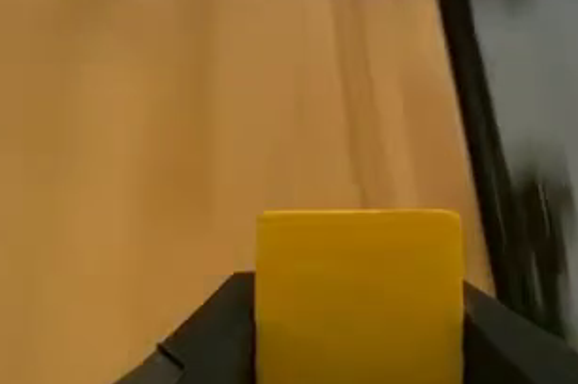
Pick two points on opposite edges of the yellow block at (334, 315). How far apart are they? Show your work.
True span ≈ 2.9 cm
Endpoints: (255, 315), (462, 315)
Span in pixels = 462 − 255 = 207 px
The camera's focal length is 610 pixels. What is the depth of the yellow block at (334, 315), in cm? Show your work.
Depth = focal length × true span ÷ span in pixels = 610 × 2.9 ÷ 207 = 8.5 cm
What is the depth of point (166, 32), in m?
0.439
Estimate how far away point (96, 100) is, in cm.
40.1
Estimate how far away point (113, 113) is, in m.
0.401
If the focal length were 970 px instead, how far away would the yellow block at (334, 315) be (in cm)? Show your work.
Depth = focal length × true span ÷ span in pixels = 970 × 2.9 ÷ 207 = 13.6 cm
